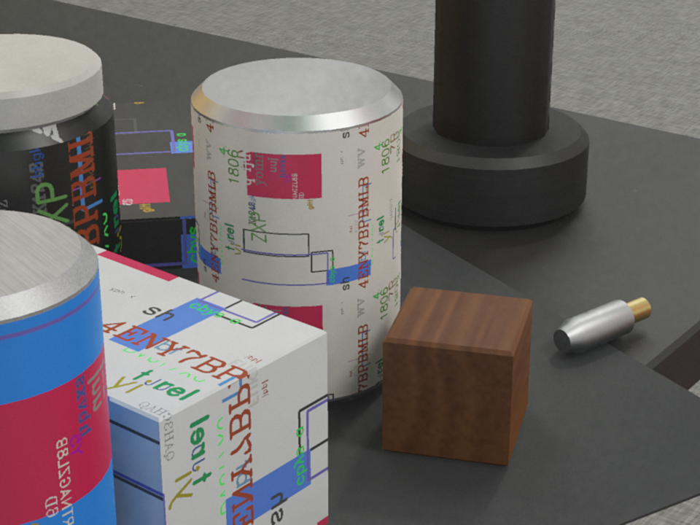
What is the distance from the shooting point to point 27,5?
108.7 cm

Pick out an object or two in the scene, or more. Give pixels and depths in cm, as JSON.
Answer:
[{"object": "can", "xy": [305, 201], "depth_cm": 54.1}]

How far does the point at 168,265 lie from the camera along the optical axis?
688 mm

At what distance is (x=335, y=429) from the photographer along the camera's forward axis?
1.850ft

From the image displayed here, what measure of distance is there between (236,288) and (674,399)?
0.16 metres

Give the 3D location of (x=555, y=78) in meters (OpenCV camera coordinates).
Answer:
(0.460, -0.411, 3.612)

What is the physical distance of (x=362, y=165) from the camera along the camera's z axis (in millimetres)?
544

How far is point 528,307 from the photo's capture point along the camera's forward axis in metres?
0.56

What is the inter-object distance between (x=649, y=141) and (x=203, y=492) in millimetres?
451

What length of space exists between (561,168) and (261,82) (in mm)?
203

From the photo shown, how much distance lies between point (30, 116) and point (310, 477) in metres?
0.17

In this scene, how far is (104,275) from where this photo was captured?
0.52m

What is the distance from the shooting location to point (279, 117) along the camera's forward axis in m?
0.53

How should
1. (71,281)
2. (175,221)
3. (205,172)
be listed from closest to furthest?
(71,281) < (205,172) < (175,221)

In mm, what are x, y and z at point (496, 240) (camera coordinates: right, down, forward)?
(65, -10, 720)

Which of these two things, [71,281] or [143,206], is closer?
[71,281]

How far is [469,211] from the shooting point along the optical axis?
723 mm
